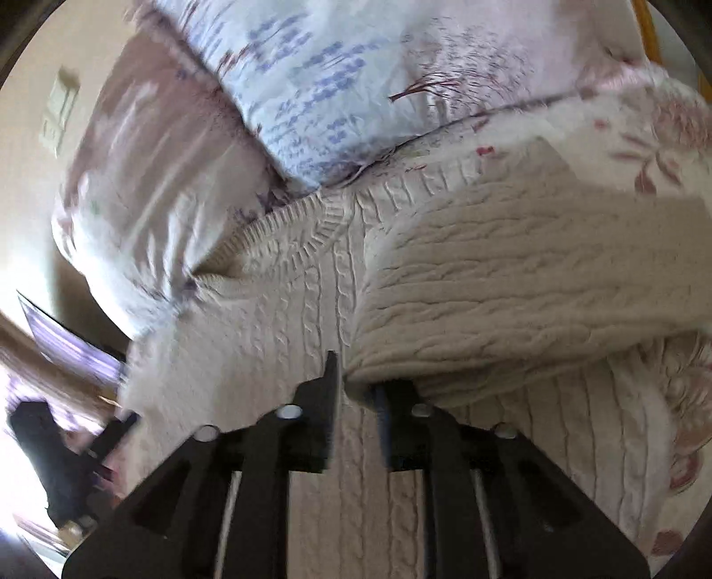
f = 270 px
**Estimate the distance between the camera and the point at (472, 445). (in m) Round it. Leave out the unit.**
0.06

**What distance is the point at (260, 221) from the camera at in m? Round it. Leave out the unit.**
0.28

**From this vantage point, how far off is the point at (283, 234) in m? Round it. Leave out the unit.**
0.28

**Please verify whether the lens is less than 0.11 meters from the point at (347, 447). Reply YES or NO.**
NO

